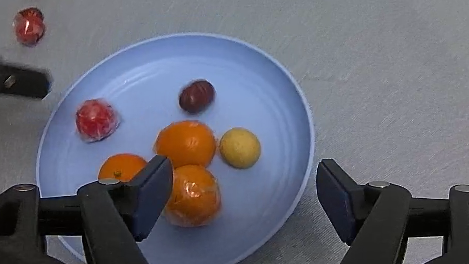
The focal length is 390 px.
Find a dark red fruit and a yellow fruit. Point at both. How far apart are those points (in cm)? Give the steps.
Dark red fruit: pixel (196, 95), depth ~ 28.1 cm
Yellow fruit: pixel (240, 148), depth ~ 24.8 cm
Offset across the image ~ 4.6 cm
Depth offset = 28.1 - 24.8 = 3.3 cm
Total distance = sqrt(offset across the image**2 + depth offset**2) = sqrt(4.6**2 + 3.3**2) = 5.7 cm
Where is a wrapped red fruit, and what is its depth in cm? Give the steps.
Pixel: (96, 120)
Edges: (86, 100), (105, 138)
Span in pixels = sqrt((105 - 86)**2 + (138 - 100)**2) = 42 px
Actual span ~ 3.2 cm
Distance = focal length * actual span / span in pixels = 390 * 3.2 / 42 = 29.7 cm
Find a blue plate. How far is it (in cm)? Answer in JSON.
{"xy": [274, 90], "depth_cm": 28.4}
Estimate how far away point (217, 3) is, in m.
0.382
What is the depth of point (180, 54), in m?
0.320
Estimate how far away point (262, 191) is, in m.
0.243
